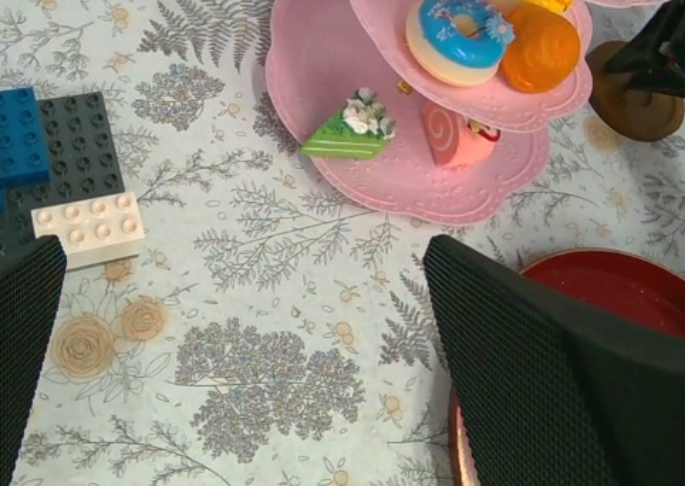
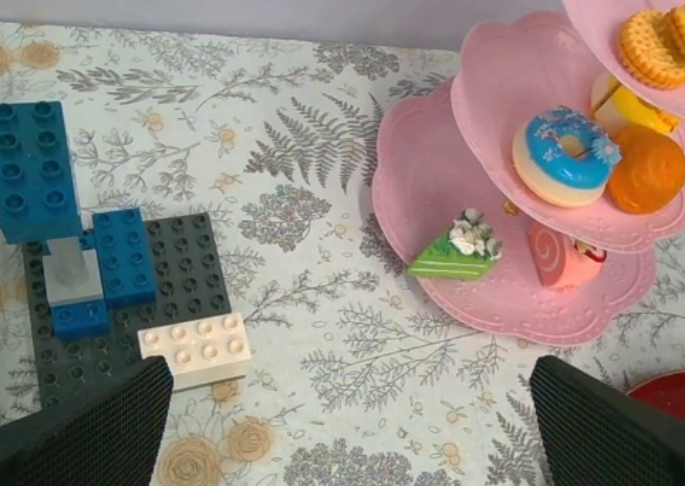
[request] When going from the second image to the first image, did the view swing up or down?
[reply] Down.
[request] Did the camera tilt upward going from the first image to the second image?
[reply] Yes.
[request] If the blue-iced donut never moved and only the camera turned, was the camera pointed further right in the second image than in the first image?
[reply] No.
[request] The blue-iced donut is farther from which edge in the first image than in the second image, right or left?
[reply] Right.
